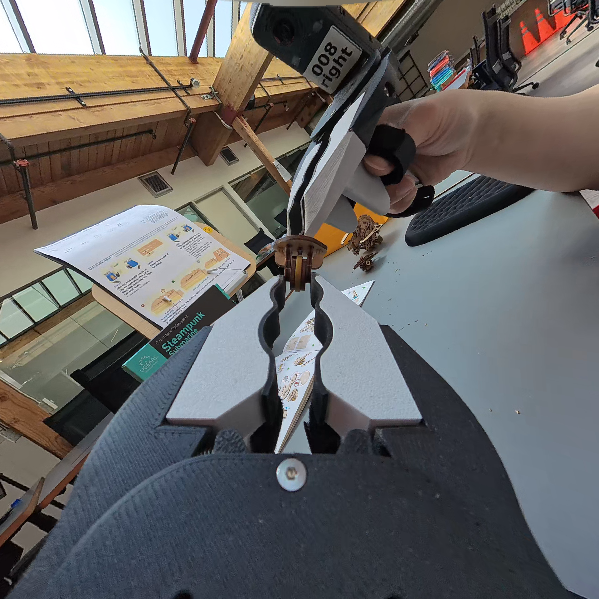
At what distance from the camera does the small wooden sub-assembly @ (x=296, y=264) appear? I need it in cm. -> roughly 13.9 cm
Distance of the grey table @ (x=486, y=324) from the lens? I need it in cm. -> roughly 21.4 cm
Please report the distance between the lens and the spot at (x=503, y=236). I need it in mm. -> roughly 287 mm
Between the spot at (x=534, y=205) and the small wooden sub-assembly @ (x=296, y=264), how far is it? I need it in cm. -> roughly 32.7 cm
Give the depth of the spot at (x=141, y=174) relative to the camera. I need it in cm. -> roughly 448.2 cm
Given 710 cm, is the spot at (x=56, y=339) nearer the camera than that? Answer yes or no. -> yes
